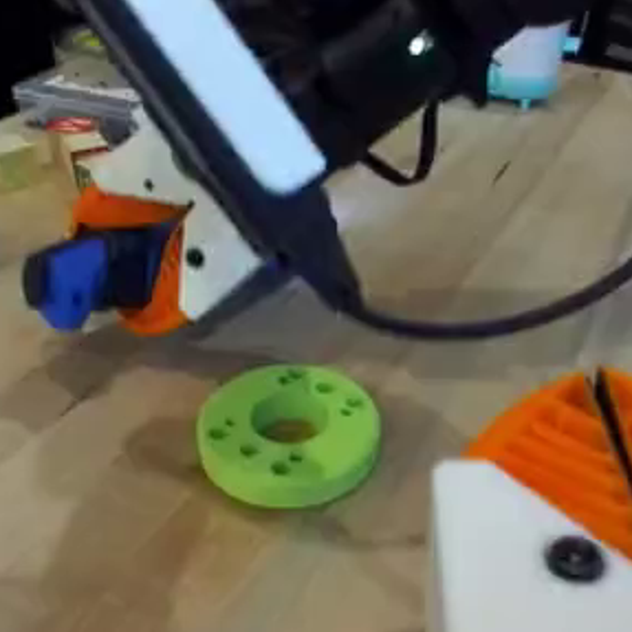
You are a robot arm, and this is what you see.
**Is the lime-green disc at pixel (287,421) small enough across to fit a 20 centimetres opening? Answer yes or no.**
Yes

